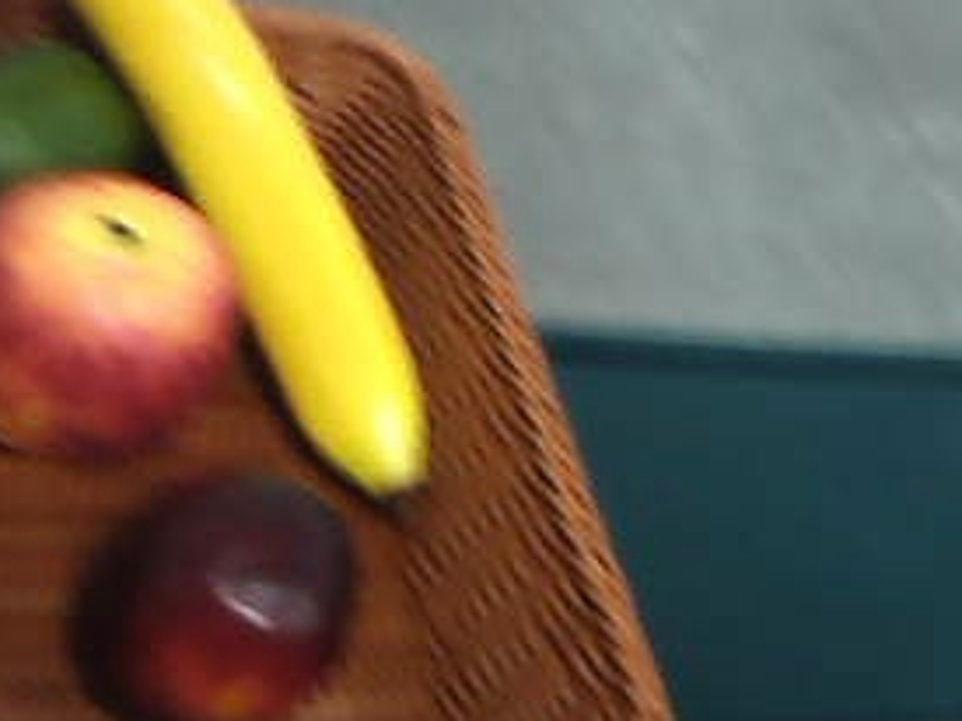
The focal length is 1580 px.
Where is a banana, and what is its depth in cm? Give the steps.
Pixel: (159, 5)
Edges: (182, 172), (292, 111)
Size in pixels = sqrt((292 - 182)^2 + (172 - 111)^2) = 126 px
Real size: about 3.6 cm
Distance from the camera = focal length * real size / size in pixels = 1580 * 3.6 / 126 = 45.1 cm
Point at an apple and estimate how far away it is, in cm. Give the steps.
Pixel: (96, 292)
Edges: (92, 173), (92, 456)
Size in pixels = 456 - 173 = 283 px
Real size: about 7.1 cm
Distance from the camera = focal length * real size / size in pixels = 1580 * 7.1 / 283 = 39.6 cm
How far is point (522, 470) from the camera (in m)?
0.43
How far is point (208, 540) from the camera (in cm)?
35.4
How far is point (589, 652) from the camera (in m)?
0.40
